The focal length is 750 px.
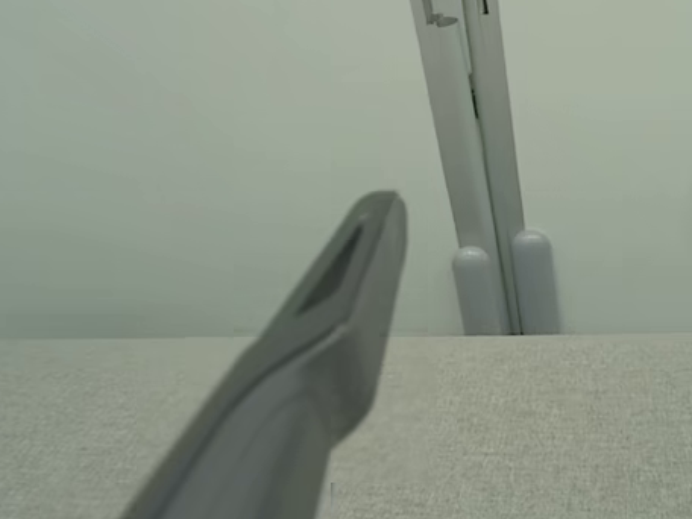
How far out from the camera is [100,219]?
83.3 centimetres

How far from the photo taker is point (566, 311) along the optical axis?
759 mm

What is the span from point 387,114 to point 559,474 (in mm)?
411

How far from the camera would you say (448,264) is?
746 mm

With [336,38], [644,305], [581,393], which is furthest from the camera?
[644,305]

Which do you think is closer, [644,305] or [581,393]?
[581,393]

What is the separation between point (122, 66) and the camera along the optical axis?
72.0 centimetres

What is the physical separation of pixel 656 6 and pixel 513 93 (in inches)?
5.73

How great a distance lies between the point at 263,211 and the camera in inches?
30.30

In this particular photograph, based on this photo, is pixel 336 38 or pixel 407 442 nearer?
pixel 407 442

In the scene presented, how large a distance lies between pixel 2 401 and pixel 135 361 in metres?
0.071

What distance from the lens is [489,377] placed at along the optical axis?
407 millimetres

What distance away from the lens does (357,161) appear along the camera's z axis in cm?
70.7

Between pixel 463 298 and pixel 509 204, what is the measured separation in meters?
0.111

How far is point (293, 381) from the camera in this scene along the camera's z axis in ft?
0.263

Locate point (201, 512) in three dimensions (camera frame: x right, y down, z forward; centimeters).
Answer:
(-1.1, 2.0, 6.9)

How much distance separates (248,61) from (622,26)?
331mm

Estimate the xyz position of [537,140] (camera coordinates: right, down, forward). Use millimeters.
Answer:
(173, -107, 657)

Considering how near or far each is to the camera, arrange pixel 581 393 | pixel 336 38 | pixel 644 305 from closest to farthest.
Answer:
pixel 581 393
pixel 336 38
pixel 644 305

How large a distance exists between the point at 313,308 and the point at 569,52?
0.574 metres

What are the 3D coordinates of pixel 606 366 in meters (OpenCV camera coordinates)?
(0.138, 0.059, 0.392)

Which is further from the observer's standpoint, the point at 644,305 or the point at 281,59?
the point at 644,305

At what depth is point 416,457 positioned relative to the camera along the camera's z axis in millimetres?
365
